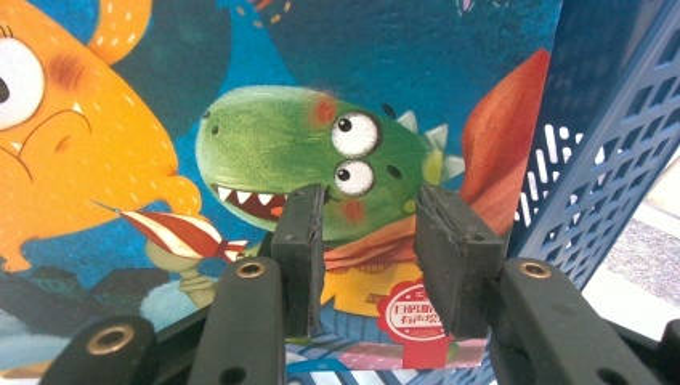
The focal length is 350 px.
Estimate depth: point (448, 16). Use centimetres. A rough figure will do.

10cm

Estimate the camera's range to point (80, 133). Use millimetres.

119mm

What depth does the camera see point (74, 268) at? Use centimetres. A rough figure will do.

14cm

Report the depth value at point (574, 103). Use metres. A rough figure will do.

0.13m

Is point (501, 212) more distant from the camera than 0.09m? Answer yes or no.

yes

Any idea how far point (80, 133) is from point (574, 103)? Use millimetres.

175mm

